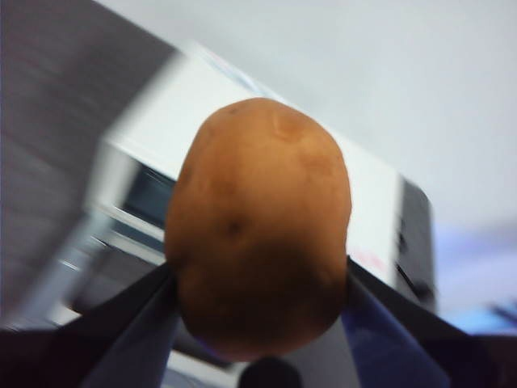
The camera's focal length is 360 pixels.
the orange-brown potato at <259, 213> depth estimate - 93mm.
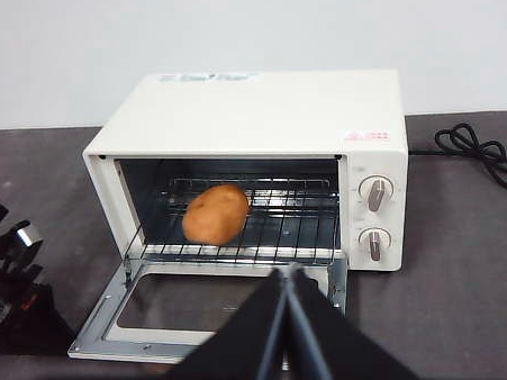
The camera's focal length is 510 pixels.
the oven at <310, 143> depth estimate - 548mm.
